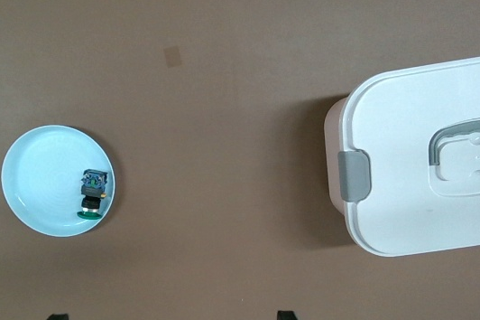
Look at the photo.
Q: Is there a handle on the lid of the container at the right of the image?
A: Yes, there is.
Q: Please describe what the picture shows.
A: The picture shows a brown surface viewed from above, with a small green and black component on a round, pale blue plate at the left and a white lidded container with grey fittings at the right.
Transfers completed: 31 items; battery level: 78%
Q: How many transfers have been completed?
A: 31 items
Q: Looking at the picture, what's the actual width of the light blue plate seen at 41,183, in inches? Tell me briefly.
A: Approximately 7.3 inches.
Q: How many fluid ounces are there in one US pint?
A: There are 16 US fluid ounces in one US pint.
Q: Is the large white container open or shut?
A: It is shut.
